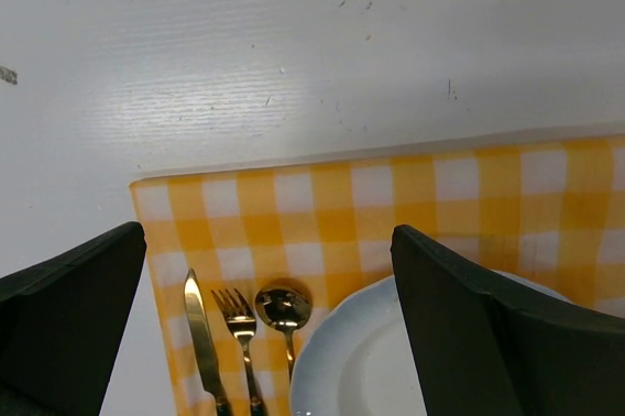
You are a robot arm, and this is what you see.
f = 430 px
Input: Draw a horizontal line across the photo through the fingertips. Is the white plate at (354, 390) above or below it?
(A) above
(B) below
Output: (B) below
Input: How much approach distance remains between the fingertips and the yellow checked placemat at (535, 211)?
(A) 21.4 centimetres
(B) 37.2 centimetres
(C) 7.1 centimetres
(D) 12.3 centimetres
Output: (C) 7.1 centimetres
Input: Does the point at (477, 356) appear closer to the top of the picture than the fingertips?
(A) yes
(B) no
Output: (B) no
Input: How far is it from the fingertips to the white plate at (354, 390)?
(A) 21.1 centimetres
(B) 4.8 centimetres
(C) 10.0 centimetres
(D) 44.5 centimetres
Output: (A) 21.1 centimetres
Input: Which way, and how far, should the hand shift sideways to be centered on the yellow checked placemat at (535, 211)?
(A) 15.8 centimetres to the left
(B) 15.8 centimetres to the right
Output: (B) 15.8 centimetres to the right
